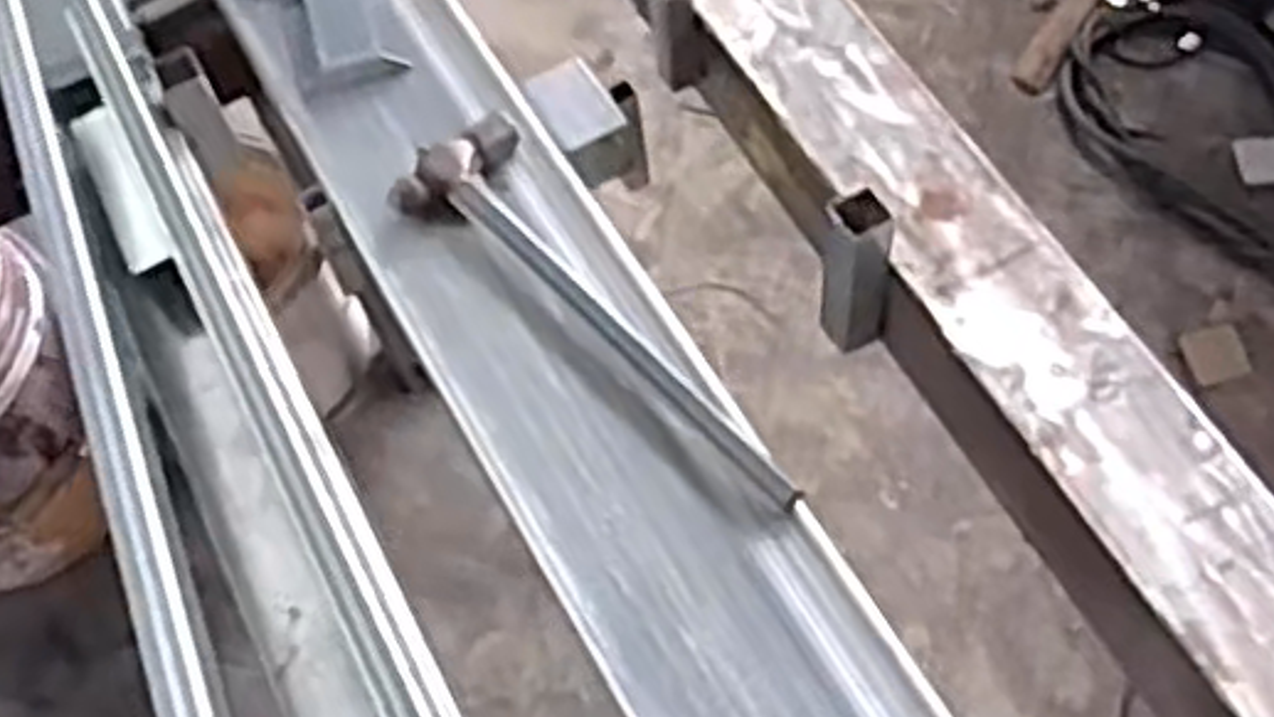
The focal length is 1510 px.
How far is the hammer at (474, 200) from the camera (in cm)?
92.3
